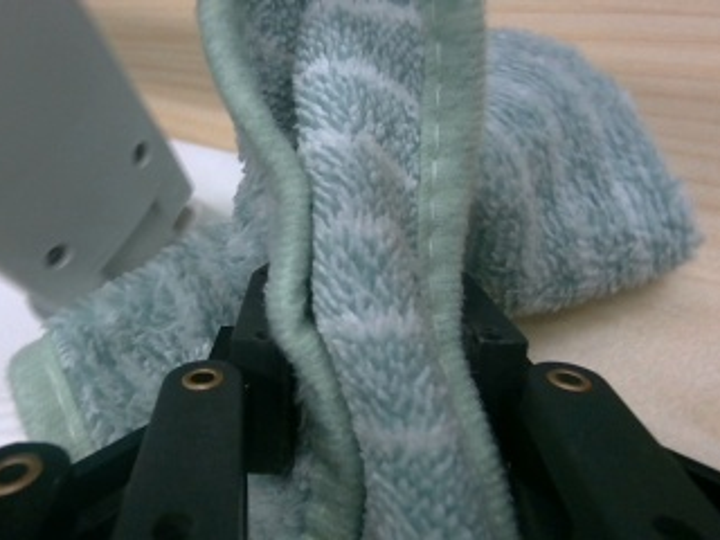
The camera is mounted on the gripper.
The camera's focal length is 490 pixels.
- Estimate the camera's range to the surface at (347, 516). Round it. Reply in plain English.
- 7 centimetres from the camera.
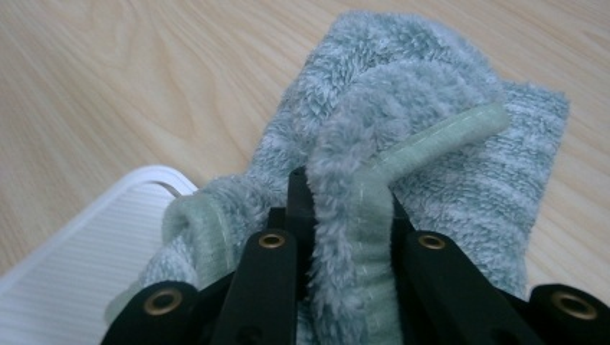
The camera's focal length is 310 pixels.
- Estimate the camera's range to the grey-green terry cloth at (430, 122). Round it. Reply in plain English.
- 8 centimetres from the camera.
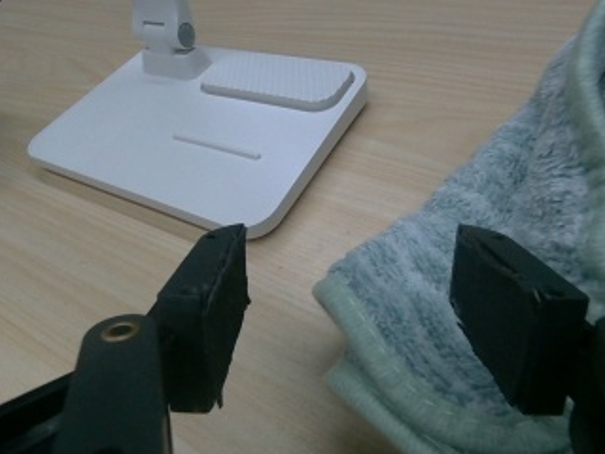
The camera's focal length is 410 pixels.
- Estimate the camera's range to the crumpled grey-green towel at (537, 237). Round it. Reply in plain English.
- 10 centimetres from the camera.
